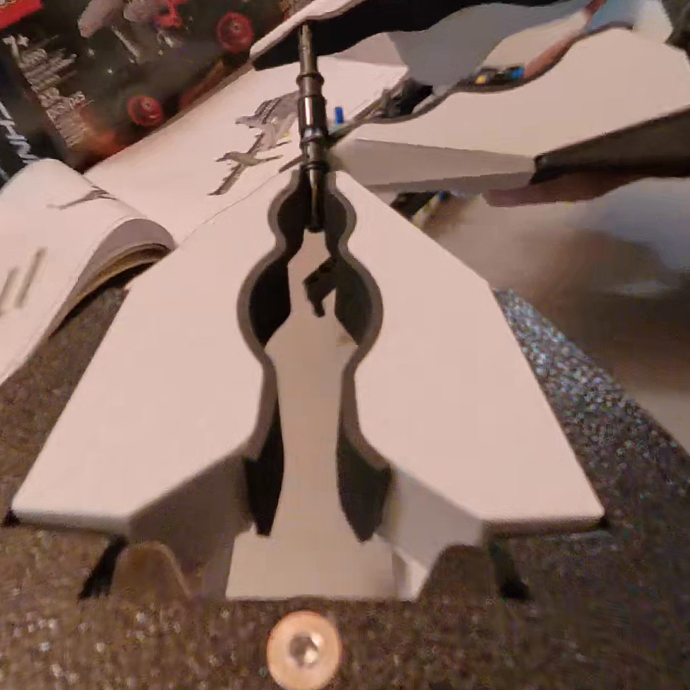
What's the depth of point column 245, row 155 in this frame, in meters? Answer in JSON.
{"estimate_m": 0.343}
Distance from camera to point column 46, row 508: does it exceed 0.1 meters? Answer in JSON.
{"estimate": false}
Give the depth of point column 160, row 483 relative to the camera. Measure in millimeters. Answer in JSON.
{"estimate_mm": 70}
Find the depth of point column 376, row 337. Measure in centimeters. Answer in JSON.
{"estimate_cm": 8.9}
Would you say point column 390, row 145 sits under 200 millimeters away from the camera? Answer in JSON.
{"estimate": true}
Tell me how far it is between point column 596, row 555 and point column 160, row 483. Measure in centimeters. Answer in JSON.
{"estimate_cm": 4.6}
